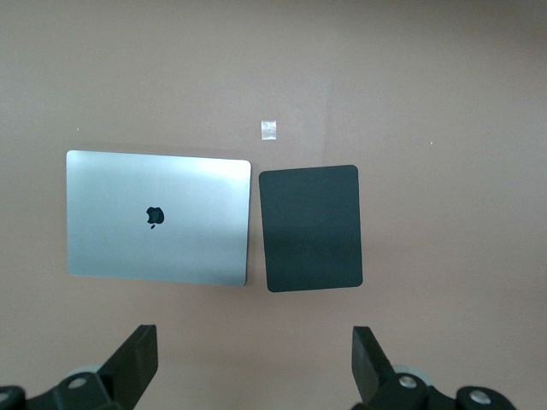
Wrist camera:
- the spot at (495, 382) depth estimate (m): 0.584
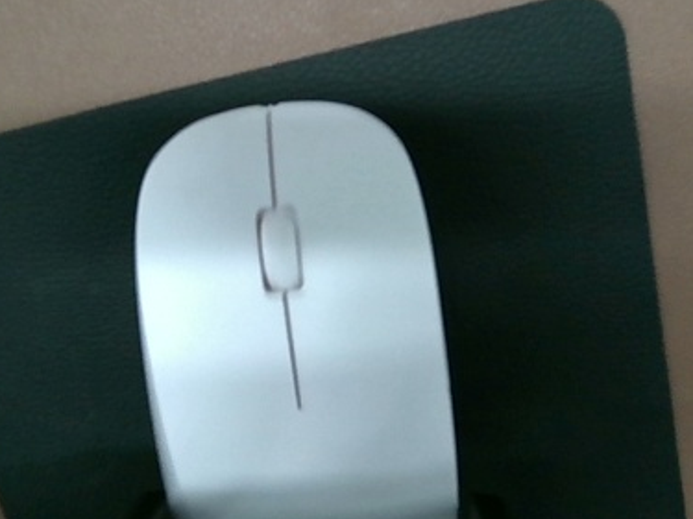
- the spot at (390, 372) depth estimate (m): 0.136
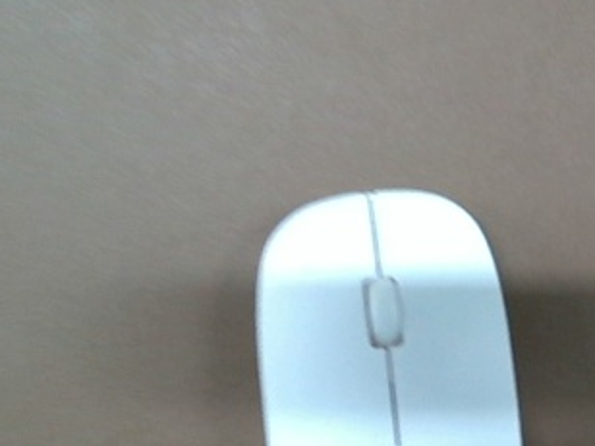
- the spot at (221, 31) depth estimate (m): 0.185
